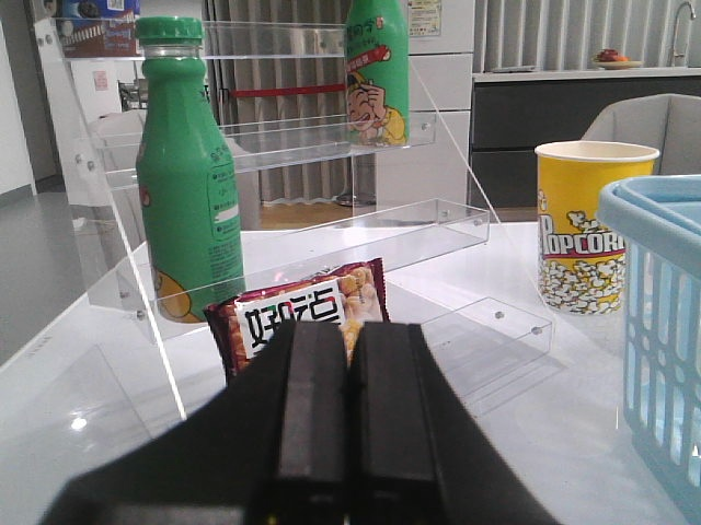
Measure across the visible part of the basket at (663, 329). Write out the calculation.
Real size ≈ 20.2 cm
Edges: (648, 176), (648, 466)
Apparent size = 466 - 176 = 290 px
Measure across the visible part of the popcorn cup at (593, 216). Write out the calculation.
Real size ≈ 20.0 cm
Edges: (588, 314), (597, 141)
Apparent size = sqrt((597 - 588)^2 + (314 - 141)^2) = 173 px
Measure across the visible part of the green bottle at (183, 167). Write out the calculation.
Real size ≈ 6.4 cm
Edges: (137, 174), (234, 161)
Apparent size = sqrt((234 - 137)^2 + (174 - 161)^2) = 98 px
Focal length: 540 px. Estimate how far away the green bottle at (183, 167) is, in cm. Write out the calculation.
Distance = focal length * real size / apparent size = 540 * 6.4 / 98 = 35.3 cm
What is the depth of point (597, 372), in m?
0.491
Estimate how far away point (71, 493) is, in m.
0.058
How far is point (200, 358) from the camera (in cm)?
53.7
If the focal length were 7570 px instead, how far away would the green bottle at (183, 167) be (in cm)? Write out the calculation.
Distance = focal length * real size / apparent size = 7570 * 6.4 / 98 = 494.4 cm
